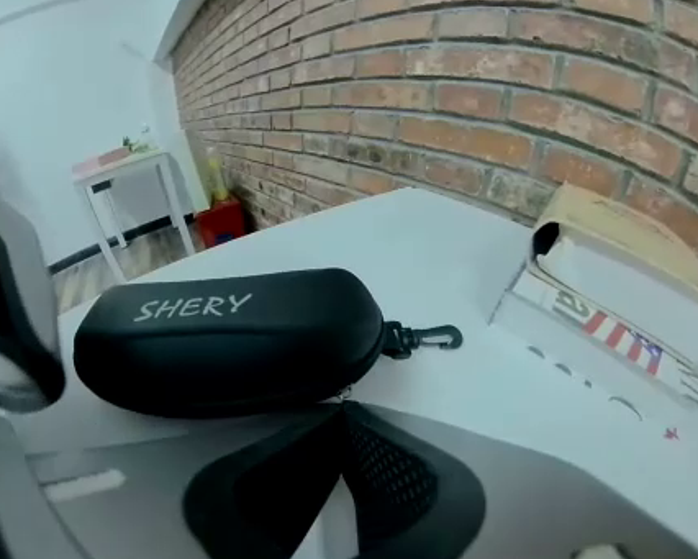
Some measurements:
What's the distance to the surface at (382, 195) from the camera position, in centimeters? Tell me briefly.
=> 38.1 centimeters.
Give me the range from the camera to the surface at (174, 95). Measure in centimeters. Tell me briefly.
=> Around 144.9 centimeters.
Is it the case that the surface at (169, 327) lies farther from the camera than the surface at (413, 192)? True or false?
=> false
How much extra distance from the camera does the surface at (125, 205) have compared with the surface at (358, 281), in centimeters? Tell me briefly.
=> Something like 155.5 centimeters.
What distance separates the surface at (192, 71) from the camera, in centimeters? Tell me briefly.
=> About 104.1 centimeters.
